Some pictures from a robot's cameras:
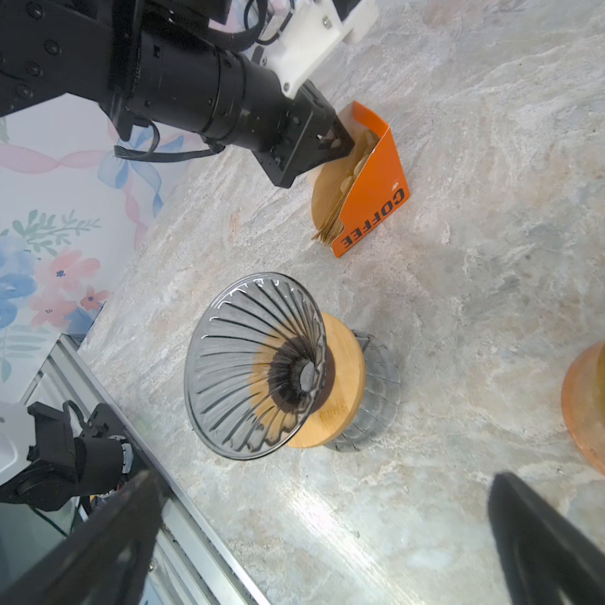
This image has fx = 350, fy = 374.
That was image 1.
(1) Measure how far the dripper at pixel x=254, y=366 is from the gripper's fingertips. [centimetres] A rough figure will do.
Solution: Around 19 cm to the dripper at pixel x=254, y=366.
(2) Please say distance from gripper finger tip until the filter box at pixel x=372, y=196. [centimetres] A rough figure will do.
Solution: Distance is 31 cm.
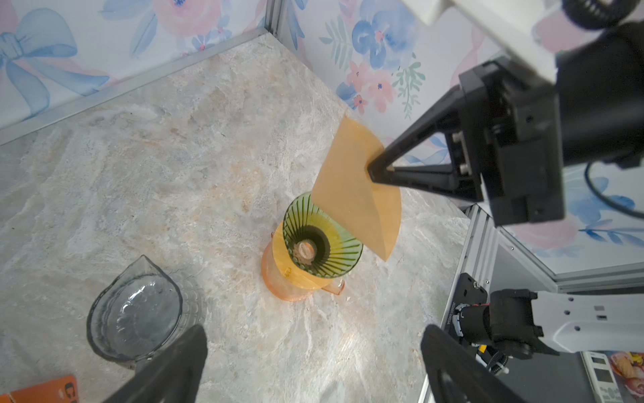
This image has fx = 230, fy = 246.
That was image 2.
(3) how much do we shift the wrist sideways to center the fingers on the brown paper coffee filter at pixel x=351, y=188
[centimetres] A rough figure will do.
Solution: Approximately 3 cm to the right.
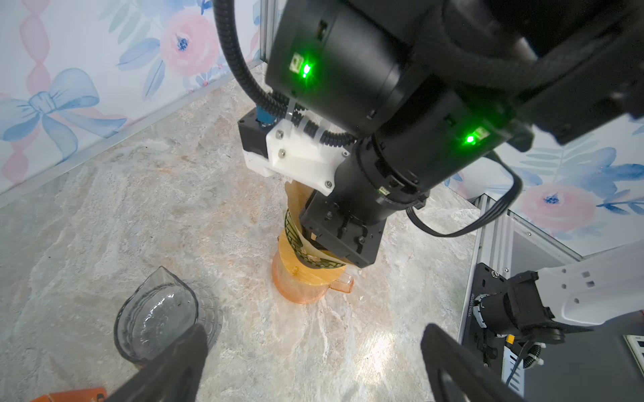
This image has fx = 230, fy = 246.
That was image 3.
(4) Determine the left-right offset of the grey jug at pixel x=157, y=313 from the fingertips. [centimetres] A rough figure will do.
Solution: Looks like 22 cm to the left.
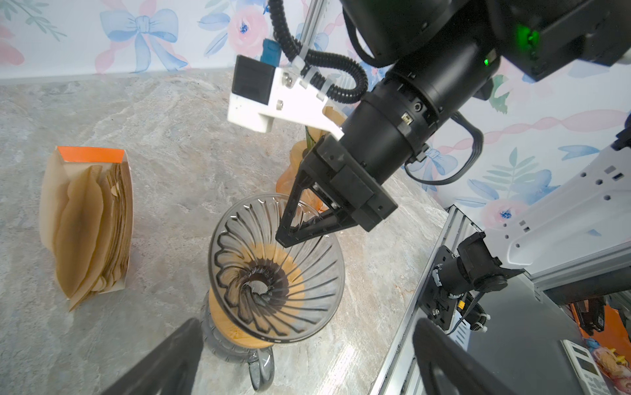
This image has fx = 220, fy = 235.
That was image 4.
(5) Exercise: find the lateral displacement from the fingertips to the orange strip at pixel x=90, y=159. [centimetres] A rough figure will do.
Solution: From here, 24 cm to the left.
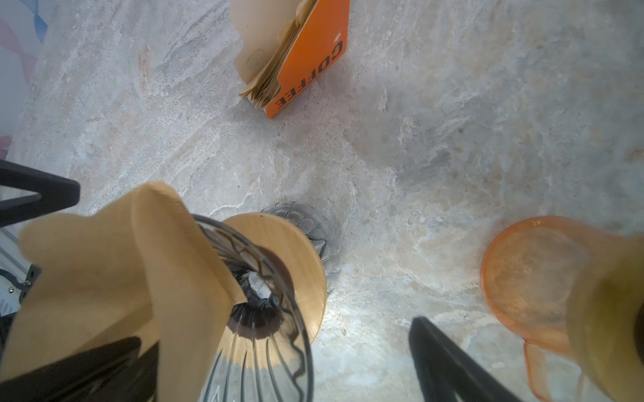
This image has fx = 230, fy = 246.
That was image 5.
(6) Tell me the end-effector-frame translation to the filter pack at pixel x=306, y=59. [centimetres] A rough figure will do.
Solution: 0 cm to the right, 10 cm up and 17 cm forward to get there.
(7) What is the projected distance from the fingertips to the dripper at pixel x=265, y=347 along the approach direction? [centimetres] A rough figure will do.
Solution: 3 cm more.
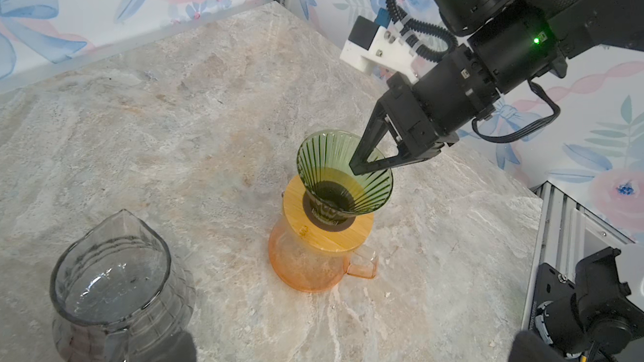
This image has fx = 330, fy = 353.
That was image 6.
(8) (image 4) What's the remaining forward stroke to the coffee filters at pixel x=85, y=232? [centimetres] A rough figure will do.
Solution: 14 cm along the approach axis.
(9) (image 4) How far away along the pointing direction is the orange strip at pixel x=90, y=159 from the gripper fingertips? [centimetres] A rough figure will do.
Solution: 18 cm ahead.
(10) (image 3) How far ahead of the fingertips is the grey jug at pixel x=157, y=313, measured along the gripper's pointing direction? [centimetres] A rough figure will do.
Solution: 16 cm along the approach axis.
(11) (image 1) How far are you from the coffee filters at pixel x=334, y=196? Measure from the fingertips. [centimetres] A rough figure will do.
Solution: It measures 33 cm.
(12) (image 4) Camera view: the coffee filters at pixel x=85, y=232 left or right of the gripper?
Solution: From what I can see, left.
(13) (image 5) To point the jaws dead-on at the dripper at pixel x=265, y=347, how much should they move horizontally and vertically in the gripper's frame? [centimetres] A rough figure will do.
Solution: That's 2 cm to the left and 6 cm down.
